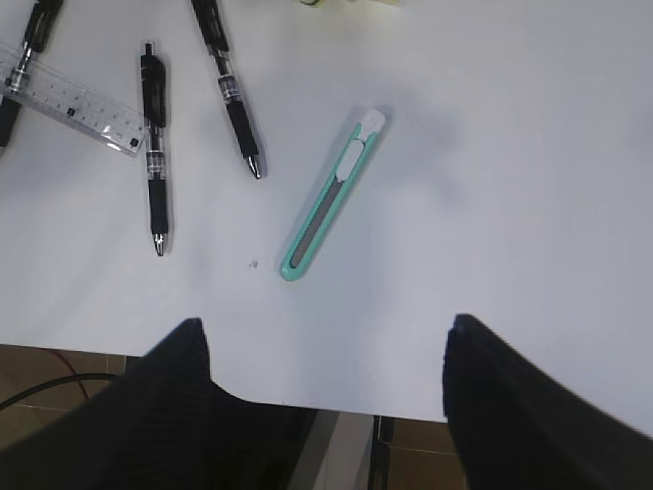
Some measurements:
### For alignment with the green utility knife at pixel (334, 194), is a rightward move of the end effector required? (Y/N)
Y.

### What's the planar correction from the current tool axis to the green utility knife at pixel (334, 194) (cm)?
1.1 right / 4.5 down

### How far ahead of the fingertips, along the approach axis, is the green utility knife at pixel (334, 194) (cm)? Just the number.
21.1

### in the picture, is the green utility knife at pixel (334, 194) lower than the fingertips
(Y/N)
N.

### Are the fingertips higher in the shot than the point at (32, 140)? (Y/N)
N.

